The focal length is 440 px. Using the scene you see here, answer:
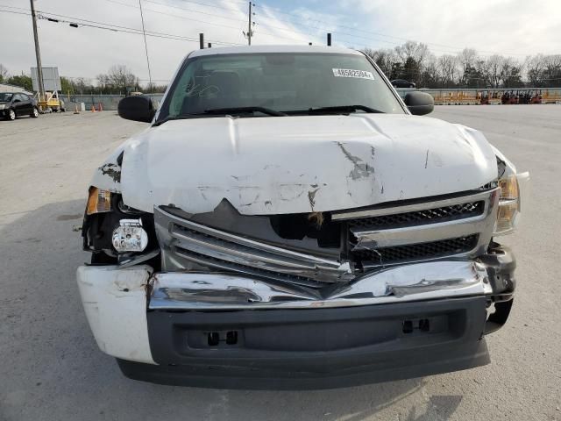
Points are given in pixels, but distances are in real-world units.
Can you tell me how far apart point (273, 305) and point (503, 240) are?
3322 millimetres

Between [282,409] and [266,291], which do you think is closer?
[266,291]

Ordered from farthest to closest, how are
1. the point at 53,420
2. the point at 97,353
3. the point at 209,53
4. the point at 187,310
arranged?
the point at 209,53
the point at 97,353
the point at 53,420
the point at 187,310

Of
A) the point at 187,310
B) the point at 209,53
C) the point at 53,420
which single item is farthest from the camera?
the point at 209,53

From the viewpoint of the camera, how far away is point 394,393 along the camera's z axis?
218 cm

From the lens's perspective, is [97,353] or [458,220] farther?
[97,353]

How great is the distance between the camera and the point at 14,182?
23.2ft

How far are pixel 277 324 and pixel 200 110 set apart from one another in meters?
1.76

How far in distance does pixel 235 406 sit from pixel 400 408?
776 mm

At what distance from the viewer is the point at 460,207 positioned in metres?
1.91

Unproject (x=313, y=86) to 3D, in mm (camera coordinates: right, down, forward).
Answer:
(238, -900, 3205)

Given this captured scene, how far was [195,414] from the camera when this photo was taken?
2.04m

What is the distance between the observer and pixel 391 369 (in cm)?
182

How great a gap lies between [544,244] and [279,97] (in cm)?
290

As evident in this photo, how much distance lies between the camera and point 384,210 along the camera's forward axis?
70.3 inches

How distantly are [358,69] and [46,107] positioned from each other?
3489 centimetres

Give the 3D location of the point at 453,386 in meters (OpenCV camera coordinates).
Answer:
(0.87, 0.88, 2.22)

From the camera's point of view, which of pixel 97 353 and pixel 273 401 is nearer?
pixel 273 401

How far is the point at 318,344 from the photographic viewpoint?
1717 millimetres

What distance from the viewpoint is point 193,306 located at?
1.67m

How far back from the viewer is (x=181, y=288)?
169 centimetres

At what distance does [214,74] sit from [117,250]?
186cm

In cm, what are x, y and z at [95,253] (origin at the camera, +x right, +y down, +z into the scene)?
(-79, 19, 190)
